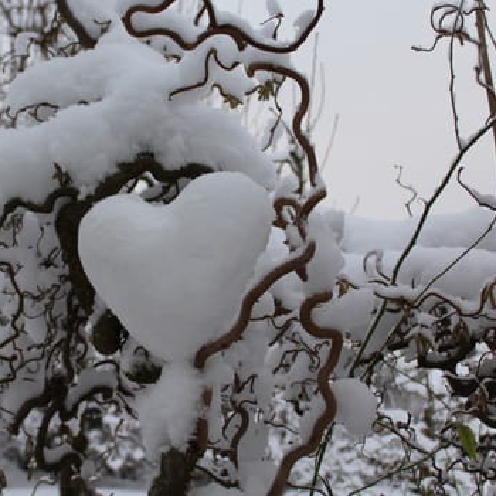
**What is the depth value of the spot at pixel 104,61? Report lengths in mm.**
The camera is separated from the spot at pixel 104,61 by 1358 millimeters.

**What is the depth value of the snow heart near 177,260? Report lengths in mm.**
The camera is separated from the snow heart near 177,260 by 1111 millimeters.

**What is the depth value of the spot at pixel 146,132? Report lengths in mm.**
The camera is separated from the spot at pixel 146,132 by 1272 millimeters.

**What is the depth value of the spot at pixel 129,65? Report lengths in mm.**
The camera is separated from the spot at pixel 129,65 by 1341 millimeters.

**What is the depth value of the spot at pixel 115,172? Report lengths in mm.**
The camera is separated from the spot at pixel 115,172 by 1263 millimeters.

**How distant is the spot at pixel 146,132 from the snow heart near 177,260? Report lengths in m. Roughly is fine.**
Going straight from the snow heart near 177,260 to the spot at pixel 146,132 covers 0.23 meters.

